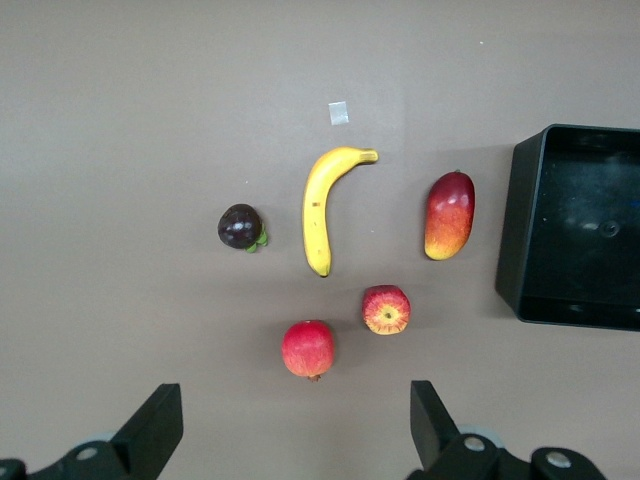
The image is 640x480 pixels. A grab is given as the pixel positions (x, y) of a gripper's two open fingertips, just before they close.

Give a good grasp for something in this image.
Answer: [[356, 317], [413, 295]]

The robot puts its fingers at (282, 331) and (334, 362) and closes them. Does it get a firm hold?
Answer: Yes

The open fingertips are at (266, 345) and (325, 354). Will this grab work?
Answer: No

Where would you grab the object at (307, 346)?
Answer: [[277, 341], [339, 351]]

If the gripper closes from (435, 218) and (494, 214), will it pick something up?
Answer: No

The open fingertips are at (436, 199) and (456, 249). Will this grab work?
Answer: No

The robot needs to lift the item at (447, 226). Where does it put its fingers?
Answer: [[418, 215], [476, 215]]

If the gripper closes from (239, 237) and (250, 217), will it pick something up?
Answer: No

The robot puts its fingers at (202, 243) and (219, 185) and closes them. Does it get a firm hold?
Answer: No

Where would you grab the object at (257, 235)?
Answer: [[230, 199], [259, 252]]

